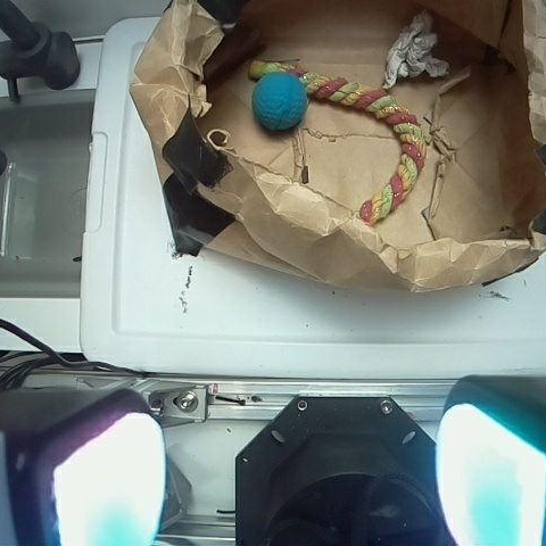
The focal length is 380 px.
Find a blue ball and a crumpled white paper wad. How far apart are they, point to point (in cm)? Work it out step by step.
Blue ball: pixel (280, 101), depth ~ 27.6 cm
Crumpled white paper wad: pixel (413, 48), depth ~ 27.4 cm
Difference in the image plane ~ 11.0 cm
Depth difference = 27.6 - 27.4 = 0.2 cm
Straight-line distance = sqrt(difference in the image plane**2 + depth difference**2) = sqrt(11.0**2 + 0.2**2) = 11.0 cm
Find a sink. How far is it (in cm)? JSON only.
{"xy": [11, 195], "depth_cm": 30.7}
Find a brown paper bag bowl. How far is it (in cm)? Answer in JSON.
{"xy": [284, 239], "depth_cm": 20.1}
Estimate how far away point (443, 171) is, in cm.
29.1
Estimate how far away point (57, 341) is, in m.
0.29
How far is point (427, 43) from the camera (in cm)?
27.1
